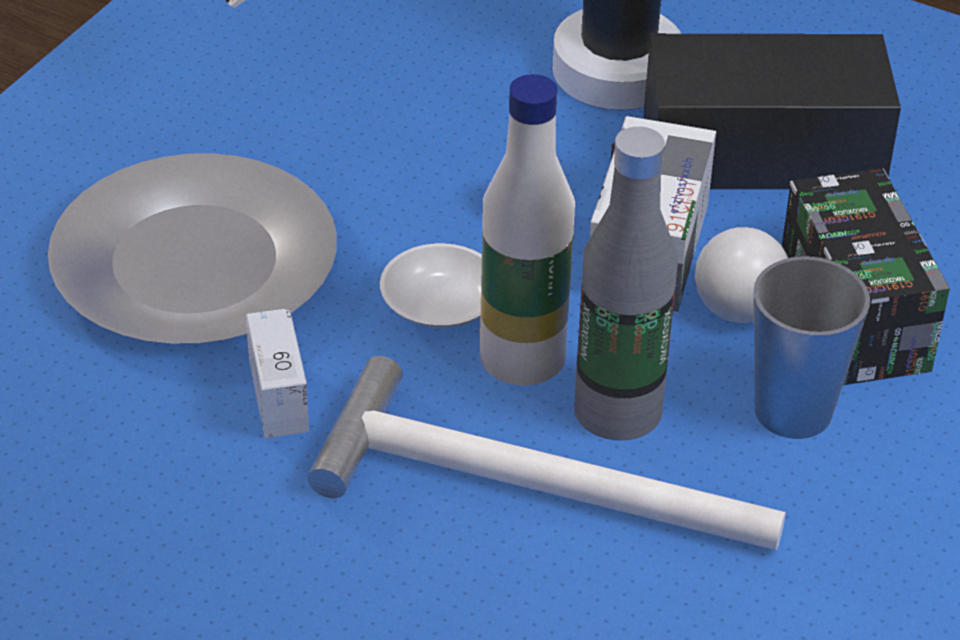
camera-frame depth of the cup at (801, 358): 4.8 ft.
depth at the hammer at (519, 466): 4.8 ft.
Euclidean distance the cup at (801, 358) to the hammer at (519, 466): 0.6 ft.
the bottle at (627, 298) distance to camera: 4.7 ft.
